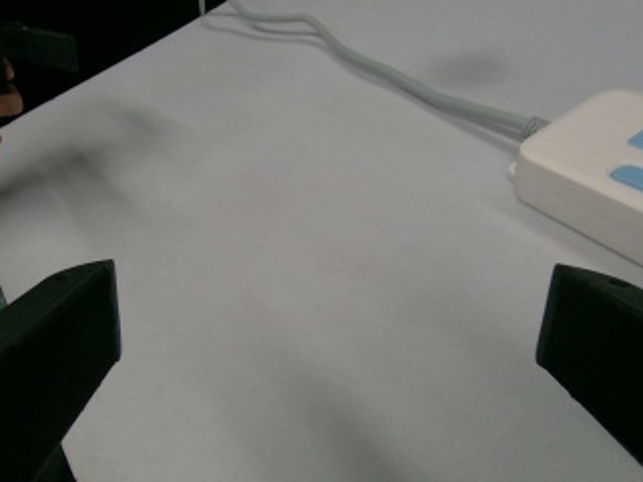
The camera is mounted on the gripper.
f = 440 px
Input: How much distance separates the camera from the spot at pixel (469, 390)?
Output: About 172 millimetres
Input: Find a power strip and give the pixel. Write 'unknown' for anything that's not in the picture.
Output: (631, 191)
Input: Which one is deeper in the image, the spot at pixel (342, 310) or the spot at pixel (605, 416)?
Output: The spot at pixel (342, 310)
